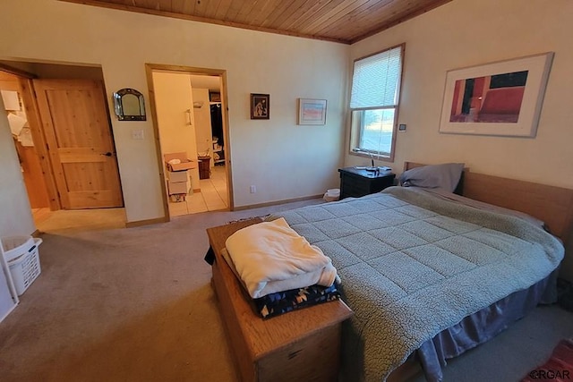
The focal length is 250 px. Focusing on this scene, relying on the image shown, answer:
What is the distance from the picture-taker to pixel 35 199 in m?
3.88

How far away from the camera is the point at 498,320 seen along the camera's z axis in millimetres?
1551

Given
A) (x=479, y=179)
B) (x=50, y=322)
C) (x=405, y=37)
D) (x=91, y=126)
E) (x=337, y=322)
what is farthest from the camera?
(x=91, y=126)

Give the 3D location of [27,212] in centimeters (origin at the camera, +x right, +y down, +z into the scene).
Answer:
(-305, 25, 296)

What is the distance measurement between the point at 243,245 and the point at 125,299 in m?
1.37

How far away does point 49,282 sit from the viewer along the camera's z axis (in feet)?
7.17

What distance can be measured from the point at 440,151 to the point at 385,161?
84cm

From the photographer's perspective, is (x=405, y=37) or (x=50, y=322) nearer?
(x=50, y=322)

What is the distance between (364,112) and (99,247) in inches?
158

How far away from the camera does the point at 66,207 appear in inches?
156

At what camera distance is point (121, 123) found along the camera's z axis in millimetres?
3031

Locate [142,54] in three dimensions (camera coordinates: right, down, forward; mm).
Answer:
(-1694, -1614, 2965)

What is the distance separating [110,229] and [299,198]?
2.75 meters

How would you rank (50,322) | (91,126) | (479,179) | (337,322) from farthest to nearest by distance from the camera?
(91,126)
(479,179)
(50,322)
(337,322)

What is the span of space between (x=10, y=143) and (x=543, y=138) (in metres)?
5.22

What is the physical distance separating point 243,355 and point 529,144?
272 centimetres

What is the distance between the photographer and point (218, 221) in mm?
3502

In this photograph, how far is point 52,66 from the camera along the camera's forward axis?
358cm

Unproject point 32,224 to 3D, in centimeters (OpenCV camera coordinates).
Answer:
(-308, 41, 305)

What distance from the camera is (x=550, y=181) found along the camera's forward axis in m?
2.03

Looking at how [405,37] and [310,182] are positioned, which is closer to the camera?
[405,37]

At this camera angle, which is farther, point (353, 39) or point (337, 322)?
point (353, 39)

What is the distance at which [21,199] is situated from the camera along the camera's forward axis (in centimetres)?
287
